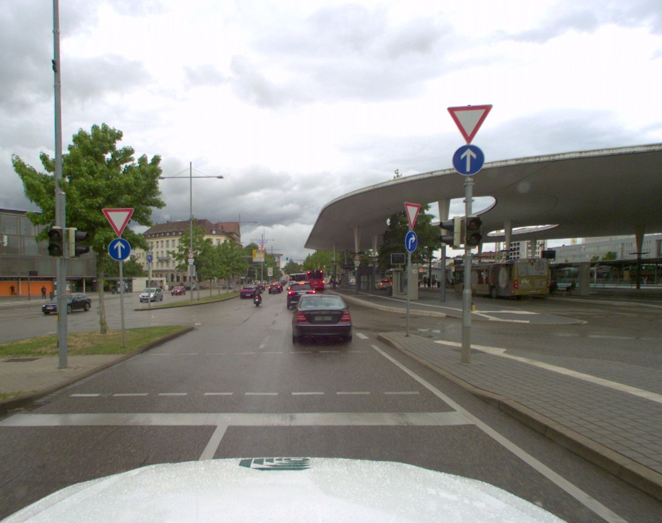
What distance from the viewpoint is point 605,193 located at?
3211 centimetres

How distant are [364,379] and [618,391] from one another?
10.9 ft

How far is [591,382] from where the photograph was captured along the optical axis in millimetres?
6543

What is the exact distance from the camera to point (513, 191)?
3025 centimetres

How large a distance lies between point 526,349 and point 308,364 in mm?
5026

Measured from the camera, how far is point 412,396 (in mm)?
6143

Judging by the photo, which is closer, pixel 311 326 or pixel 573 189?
pixel 311 326

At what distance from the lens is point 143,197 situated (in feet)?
42.7

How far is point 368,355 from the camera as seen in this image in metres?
9.63

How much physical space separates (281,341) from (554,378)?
6811mm

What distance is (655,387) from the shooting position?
6226 mm

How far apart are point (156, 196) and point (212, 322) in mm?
6892

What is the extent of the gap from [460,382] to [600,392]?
173 centimetres

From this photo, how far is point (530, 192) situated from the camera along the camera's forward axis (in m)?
30.9

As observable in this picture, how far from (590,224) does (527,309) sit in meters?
32.7

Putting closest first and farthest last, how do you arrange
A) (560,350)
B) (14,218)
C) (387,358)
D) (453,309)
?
(387,358) → (560,350) → (453,309) → (14,218)

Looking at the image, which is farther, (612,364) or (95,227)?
(95,227)

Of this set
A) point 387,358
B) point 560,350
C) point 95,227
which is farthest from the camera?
point 95,227

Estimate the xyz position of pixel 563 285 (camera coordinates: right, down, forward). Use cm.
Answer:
(1895, 217, 3932)

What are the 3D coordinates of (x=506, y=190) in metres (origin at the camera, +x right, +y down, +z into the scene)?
(10.82, -4.36, 29.91)

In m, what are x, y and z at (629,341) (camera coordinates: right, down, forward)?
(7.34, 2.05, 11.93)

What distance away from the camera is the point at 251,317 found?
21.1m
